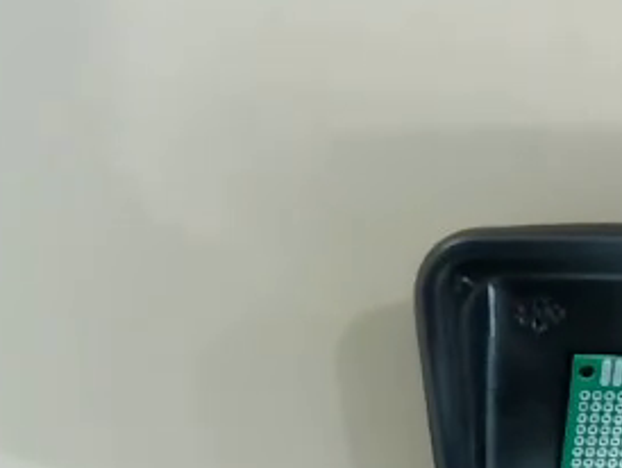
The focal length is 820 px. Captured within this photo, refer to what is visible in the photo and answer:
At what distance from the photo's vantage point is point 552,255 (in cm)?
12.3

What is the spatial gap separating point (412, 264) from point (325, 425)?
0.125 ft

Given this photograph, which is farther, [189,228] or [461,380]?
[189,228]

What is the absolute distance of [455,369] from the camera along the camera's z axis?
129 millimetres

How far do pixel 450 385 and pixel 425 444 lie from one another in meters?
0.036

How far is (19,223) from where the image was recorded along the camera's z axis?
0.163 m

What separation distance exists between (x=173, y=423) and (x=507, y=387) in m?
0.070

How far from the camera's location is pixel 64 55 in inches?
6.06

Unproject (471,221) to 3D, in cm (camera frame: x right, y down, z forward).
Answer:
(2.9, -0.3, 14.9)

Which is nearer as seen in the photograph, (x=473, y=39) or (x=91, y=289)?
(x=473, y=39)

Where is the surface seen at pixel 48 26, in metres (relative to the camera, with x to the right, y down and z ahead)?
(-0.052, -0.041, 0.153)

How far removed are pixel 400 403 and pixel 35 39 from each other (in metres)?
0.103

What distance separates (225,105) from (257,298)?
0.037 m

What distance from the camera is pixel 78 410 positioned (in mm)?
171

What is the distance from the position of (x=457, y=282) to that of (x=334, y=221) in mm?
34

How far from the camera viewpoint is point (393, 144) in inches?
5.83

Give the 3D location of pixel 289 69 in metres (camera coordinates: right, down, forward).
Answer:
(-0.005, -0.030, 0.148)

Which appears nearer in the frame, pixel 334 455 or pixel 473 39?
pixel 473 39

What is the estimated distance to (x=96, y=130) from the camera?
15.6cm

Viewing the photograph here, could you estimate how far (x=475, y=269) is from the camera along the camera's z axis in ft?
0.417

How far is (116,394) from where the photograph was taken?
0.169 m
